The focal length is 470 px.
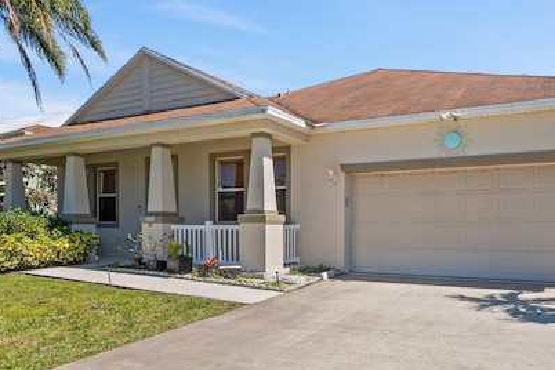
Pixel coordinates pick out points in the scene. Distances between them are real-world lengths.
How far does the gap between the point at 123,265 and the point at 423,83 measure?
906cm

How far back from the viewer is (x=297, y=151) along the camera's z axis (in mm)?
11237

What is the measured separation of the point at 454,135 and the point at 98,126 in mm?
8618

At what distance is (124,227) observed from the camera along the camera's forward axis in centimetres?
1317

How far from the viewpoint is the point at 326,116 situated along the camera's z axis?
37.4 ft

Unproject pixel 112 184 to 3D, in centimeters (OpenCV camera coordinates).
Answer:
(-487, -2, 1366)

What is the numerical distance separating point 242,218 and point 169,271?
2038mm

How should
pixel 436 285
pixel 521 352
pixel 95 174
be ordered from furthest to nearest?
pixel 95 174 → pixel 436 285 → pixel 521 352

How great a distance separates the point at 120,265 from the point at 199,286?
3398mm

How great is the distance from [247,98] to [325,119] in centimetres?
183

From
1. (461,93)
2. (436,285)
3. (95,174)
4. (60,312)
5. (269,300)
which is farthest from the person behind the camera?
(95,174)

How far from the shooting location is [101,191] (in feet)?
45.3

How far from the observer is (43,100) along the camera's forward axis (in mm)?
14886

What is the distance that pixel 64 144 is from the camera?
472 inches

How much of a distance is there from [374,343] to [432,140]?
6036mm

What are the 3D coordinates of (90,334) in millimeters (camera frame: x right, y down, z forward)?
(-2187, 1747, 5245)

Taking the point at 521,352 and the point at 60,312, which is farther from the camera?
the point at 60,312

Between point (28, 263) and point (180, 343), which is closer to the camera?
point (180, 343)

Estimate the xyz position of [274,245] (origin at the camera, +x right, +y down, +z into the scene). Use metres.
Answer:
(-0.09, 1.25, 9.74)

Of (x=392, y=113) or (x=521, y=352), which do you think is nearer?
(x=521, y=352)

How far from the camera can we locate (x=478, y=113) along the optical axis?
31.5 feet

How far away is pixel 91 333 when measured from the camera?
5.31 meters

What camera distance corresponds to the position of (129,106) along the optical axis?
1310 cm
